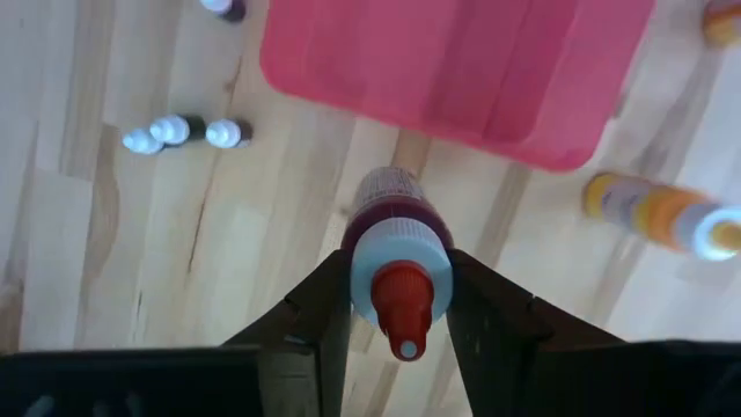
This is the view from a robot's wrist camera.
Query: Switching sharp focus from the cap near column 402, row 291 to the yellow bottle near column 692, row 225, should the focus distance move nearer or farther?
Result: Farther
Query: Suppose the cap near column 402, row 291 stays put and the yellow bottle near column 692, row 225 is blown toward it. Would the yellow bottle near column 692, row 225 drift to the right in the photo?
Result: No
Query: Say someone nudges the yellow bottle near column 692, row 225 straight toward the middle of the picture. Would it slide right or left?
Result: Left
